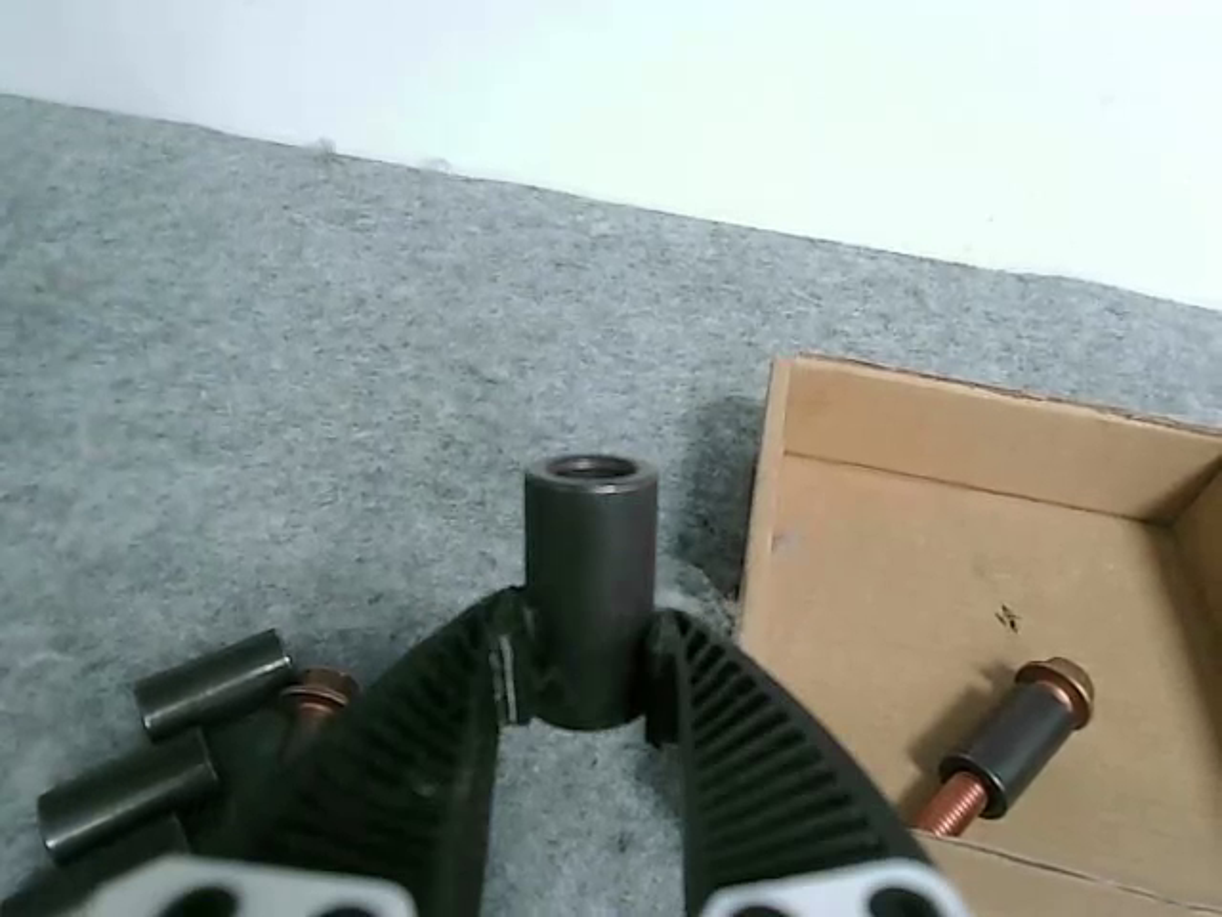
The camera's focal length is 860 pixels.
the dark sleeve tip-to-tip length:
4.0 cm
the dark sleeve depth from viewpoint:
11.9 cm
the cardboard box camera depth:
27.3 cm
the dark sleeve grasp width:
1.8 cm
